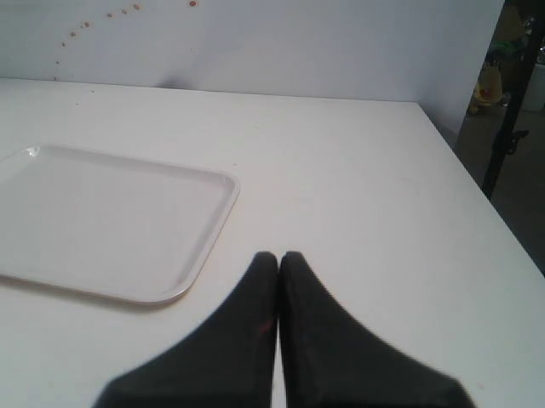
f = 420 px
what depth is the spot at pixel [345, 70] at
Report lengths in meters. The depth is 0.68 m.
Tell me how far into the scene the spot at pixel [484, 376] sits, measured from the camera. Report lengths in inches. About 12 in.
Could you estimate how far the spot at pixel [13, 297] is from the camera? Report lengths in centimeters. 32 cm from the camera.
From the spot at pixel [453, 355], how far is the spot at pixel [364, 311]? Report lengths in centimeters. About 7 cm, straight-line.
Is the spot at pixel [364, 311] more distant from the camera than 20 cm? yes
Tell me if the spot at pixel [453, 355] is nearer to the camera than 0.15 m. no
